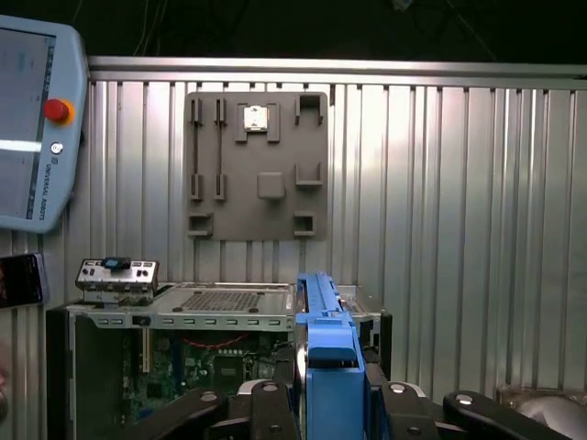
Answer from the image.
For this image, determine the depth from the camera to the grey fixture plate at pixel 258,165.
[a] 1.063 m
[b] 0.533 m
b
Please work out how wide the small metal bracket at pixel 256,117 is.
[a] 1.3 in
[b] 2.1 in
a
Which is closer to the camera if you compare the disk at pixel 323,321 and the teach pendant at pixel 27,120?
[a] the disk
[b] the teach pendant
a
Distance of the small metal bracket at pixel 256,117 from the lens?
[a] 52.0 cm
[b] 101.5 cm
a
